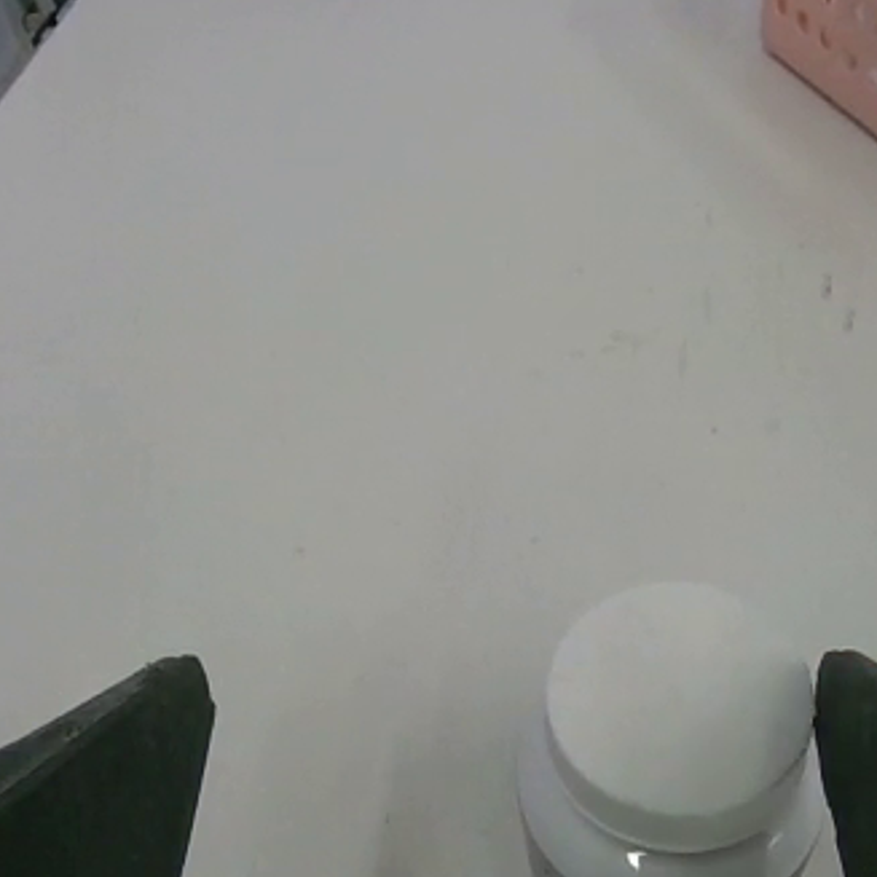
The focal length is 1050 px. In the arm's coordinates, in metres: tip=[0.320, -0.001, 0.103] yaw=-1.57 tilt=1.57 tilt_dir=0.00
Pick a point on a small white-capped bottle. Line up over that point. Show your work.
Small white-capped bottle: at (674, 805)
Going straight down, the gripper lands at: (521, 760)
Offset right in the image ≈ 0.022 m
Offset up in the image ≈ -0.018 m
Image right, in the arm's axes = (cos(yaw), sin(yaw)) = (cos(-1.57), sin(-1.57)) = (0.001, -1.000)
Image up, in the arm's axes = (-sin(yaw), cos(yaw)) = (1.000, 0.001)
Move = offset right * image right + offset up * image up = 0.022 * (0.001, -1.000) + (-0.018) * (1.000, 0.001) = (-0.018, -0.022) m
New position = tip + move = (0.320, -0.001) + (-0.018, -0.022) = (0.302, -0.023) m
Distance to move = sqrt((-0.018)^2 + (-0.022)^2) = 0.028 m
Already lined up (within 0.02 m)? 0.028 >= 0.02, so no
